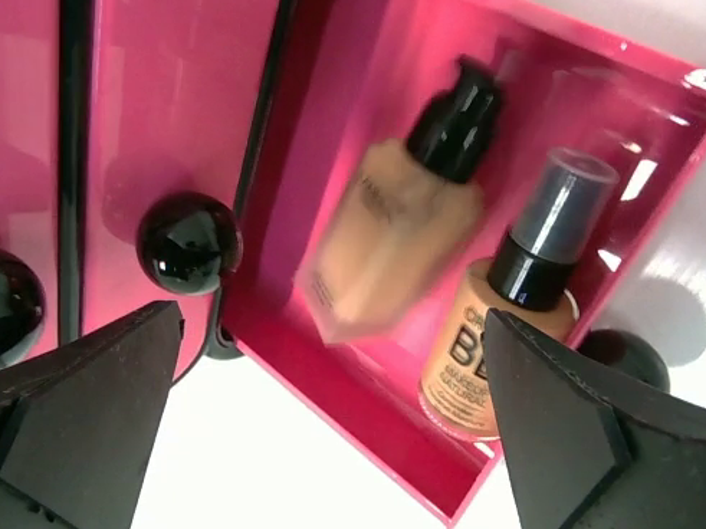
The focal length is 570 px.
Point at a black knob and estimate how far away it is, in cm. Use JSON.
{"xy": [189, 239], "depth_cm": 15.9}
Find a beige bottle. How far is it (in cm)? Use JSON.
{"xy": [521, 282], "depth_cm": 15.8}
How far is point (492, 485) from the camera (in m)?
0.23
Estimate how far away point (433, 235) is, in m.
0.18
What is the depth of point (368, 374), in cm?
24.5
